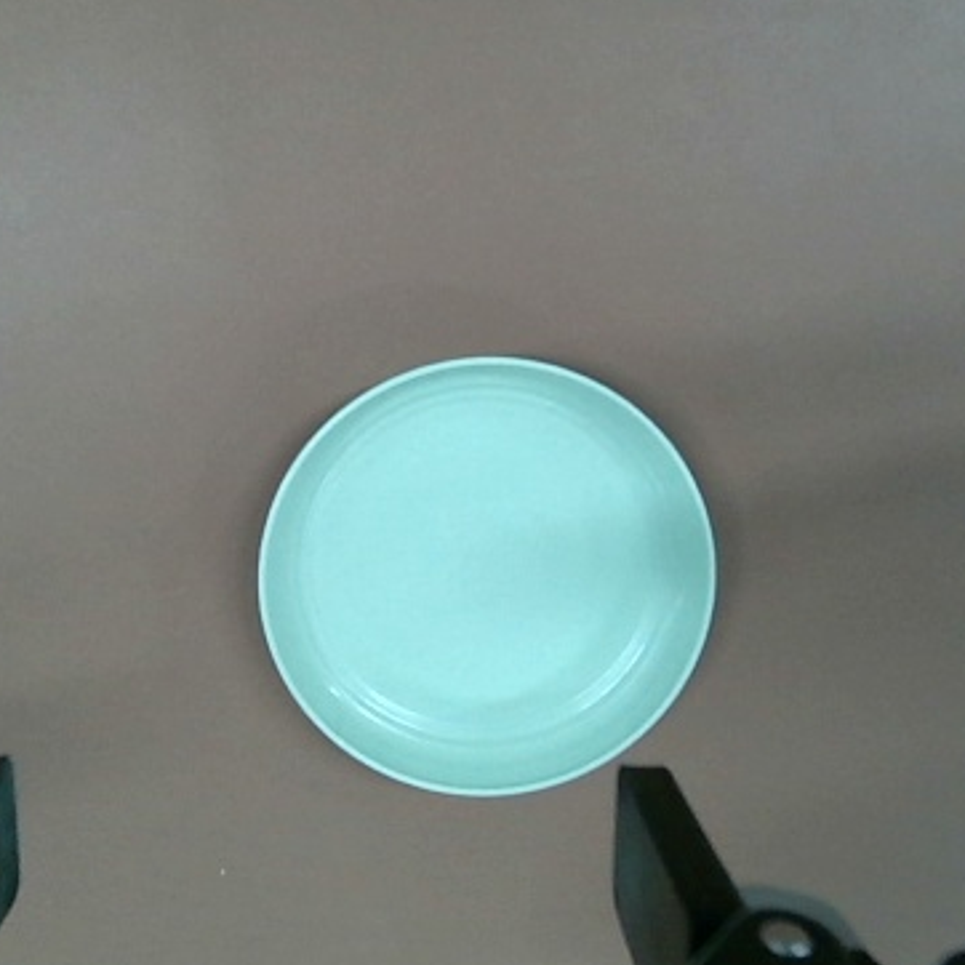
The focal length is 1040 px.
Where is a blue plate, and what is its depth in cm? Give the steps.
Location: (489, 566)
Endpoints: (259, 575), (715, 575)
Apparent span = 715 - 259 = 456 px
Actual span ≈ 19.8 cm
Distance = focal length · actual span / apparent span = 1040 · 19.8 / 456 = 45.2 cm
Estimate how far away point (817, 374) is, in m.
0.454
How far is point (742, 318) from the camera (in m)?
0.450
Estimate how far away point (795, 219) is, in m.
0.443
